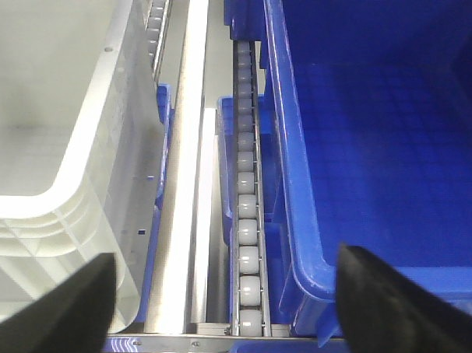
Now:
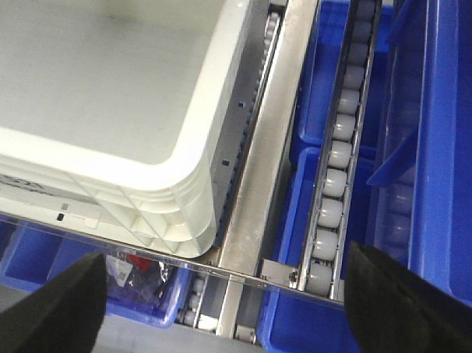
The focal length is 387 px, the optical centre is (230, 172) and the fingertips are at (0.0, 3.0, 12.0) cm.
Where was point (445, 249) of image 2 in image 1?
[315, 238]
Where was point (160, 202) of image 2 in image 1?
[51, 238]
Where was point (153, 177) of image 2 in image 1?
[36, 207]
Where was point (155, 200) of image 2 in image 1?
[45, 236]
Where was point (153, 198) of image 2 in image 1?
[41, 232]
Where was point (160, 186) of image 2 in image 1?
[44, 212]
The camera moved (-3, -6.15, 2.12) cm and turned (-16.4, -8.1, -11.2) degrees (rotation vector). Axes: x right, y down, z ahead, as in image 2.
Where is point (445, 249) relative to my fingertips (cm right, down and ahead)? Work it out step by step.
Same point in image 1: (315, 238)
Lens distortion: small
Corrected for the turn = (315, 238) rotated by (16.4, 8.1, 11.2) degrees = (369, 149)
Shift in y = 149 − 249 = -100 px
Pixels from centre = 149 − 172 = -23 px
Depth = (focal length × move down − pixels from centre × move ahead) ÷ shift = (387 × (-6.15) − (-23) × 2.12) ÷ (-100) = (-2380.05 − (-48.76)) ÷ (-100) = -2331.29 ÷ (-100) = 23.3 cm
Right of the camera = (x − centre x) × depth ÷ focal length = (445 − 230) × 23.3 ÷ 387 = 12.9 cm
Down from the camera = (y − centre y) × depth ÷ focal length = (249 − 172) × 23.3 ÷ 387 = 4.6 cm
From the fingertips = (right, down, depth) − fingertips = (12.9, 4.6, 23.3) − (0.0, 3.0, 12.0) = (12.9, 1.6, 11.3) cm
Is that point where the fingertips would close? no
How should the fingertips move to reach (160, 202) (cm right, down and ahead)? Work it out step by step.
Same point in image 1: (51, 238)
Lens distortion: small
Corrected for the turn = (51, 238) rotated by (16.4, 8.1, 11.2) degrees = (115, 97)
Shift in y = 97 − 202 = -105 px
Pixels from centre = 97 − 172 = -75 px
Depth = (focal length × move down − pixels from centre × move ahead) ÷ shift = (387 × (-6.15) − (-75) × 2.12) ÷ (-105) = (-2380.05 − (-159)) ÷ (-105) = -2221.05 ÷ (-105) = 21.2 cm
Right of the camera = (x − centre x) × depth ÷ focal length = (160 − 230) × 21.2 ÷ 387 = -3.8 cm
Down from the camera = (y − centre y) × depth ÷ focal length = (202 − 172) × 21.2 ÷ 387 = 1.6 cm
From the fingertips = (right, down, depth) − fingertips = (-3.8, 1.6, 21.2) − (0.0, 3.0, 12.0) = (-3.8, -1.4, 9.2) cm
Is that point where the fingertips would close? no
